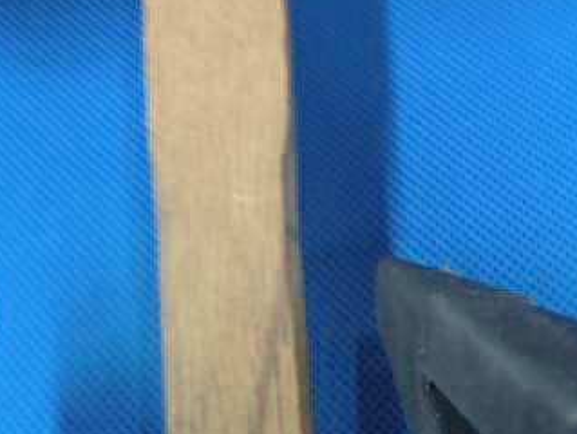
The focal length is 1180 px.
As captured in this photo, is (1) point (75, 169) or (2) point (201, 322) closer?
(2) point (201, 322)

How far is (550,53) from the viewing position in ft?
0.632

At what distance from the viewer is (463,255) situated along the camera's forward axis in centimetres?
17.9

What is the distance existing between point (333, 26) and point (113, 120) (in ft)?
0.132

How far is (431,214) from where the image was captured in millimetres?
182

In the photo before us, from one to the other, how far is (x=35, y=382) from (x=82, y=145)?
1.65 inches

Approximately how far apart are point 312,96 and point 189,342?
2.32 inches

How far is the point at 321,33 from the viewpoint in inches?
7.78

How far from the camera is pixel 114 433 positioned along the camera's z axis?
17.2cm

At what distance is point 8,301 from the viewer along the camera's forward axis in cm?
18.5

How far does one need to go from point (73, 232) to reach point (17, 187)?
1.4 centimetres

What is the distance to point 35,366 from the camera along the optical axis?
7.05 inches

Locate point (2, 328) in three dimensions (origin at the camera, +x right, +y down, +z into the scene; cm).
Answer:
(-4.5, 1.8, 18.2)

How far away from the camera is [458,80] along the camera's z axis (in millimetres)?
192

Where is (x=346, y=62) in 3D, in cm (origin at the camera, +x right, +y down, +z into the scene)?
(0.9, -2.5, 19.5)

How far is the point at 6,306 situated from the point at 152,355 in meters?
0.026

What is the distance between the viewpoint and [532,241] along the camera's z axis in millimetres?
180

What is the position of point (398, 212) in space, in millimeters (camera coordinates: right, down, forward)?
(17, -1, 183)
